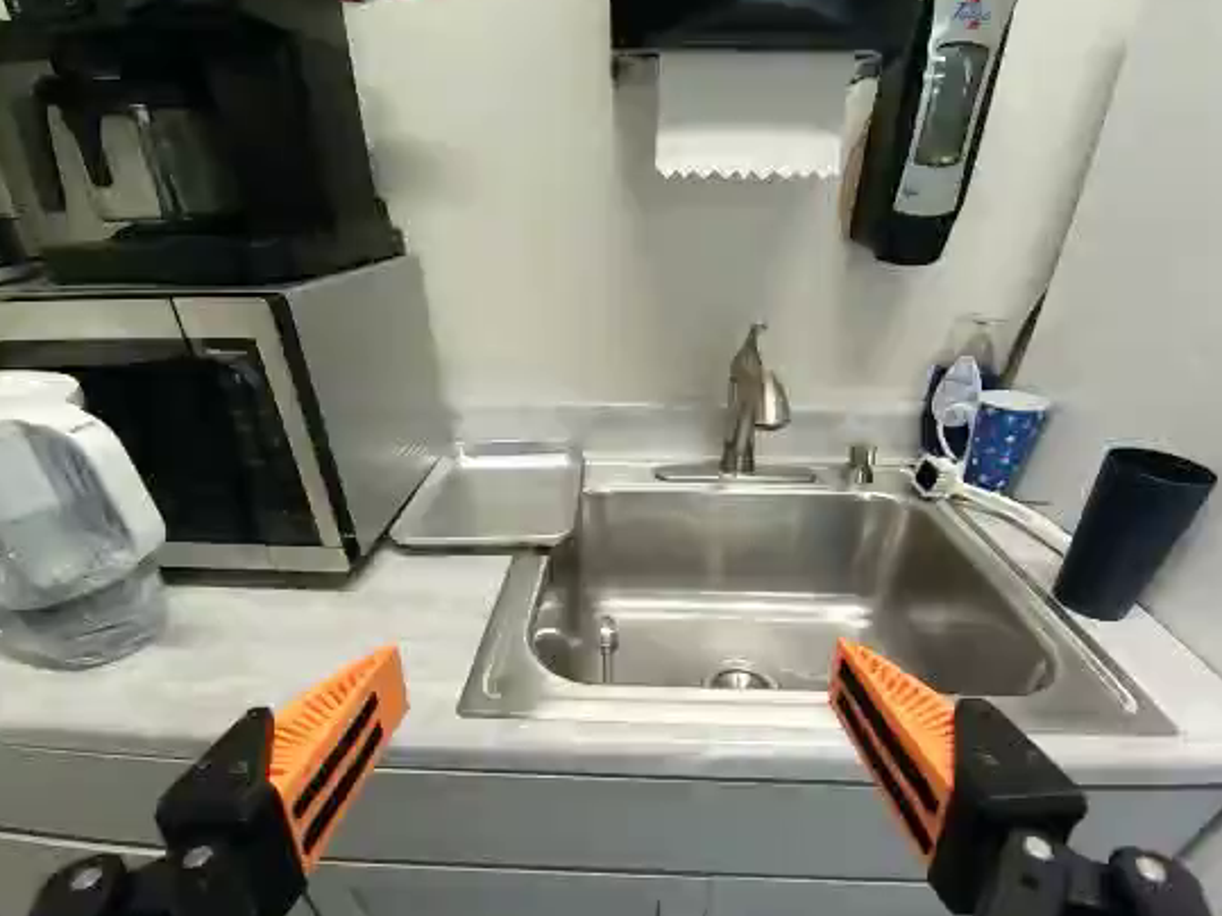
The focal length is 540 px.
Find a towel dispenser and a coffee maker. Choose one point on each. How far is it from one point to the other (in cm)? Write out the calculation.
Towel dispenser: at (762, 17), depth ≈ 50.8 cm
Coffee maker: at (162, 159), depth ≈ 53.5 cm
Difference in the image plane ≈ 61.2 cm
Depth difference = 53.5 − 50.8 = 2.7 cm
Distance = √(difference in the image plane² + depth difference²) = √(61.2² + 2.7²) = 61.3 cm
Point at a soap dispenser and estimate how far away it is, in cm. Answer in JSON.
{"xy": [937, 121], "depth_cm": 64.2}
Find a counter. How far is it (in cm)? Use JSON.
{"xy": [252, 692], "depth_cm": 50.8}
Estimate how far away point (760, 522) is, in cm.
86.4
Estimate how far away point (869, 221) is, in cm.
73.7
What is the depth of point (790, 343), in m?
0.879
